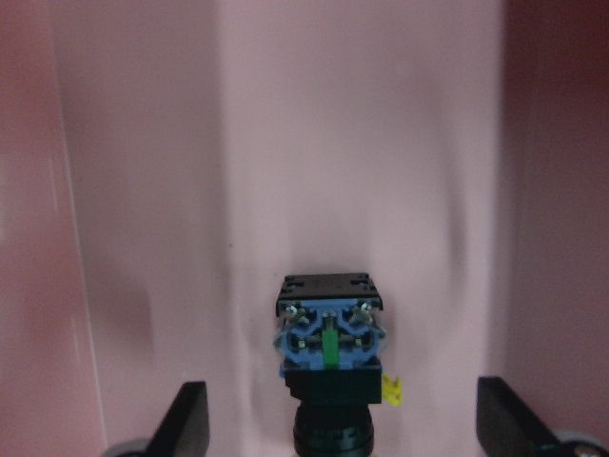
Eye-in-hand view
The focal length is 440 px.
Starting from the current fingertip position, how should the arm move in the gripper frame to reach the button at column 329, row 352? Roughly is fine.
0 cm to the left; 2 cm up; 1 cm back.
